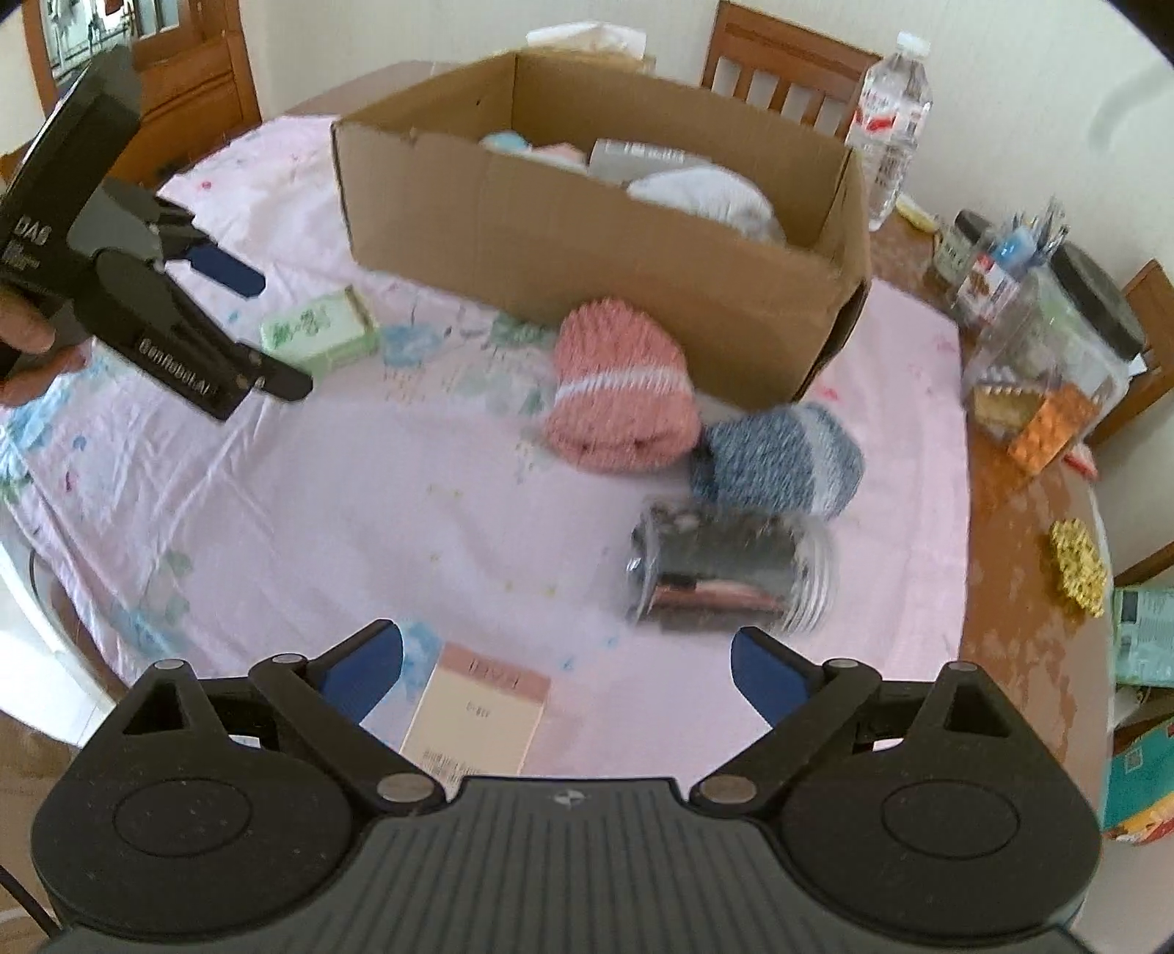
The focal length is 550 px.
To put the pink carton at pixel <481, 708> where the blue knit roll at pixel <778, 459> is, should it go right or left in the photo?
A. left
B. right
B
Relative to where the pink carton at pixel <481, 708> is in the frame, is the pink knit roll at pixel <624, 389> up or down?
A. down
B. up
B
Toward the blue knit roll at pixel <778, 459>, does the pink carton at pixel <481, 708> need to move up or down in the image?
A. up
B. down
A
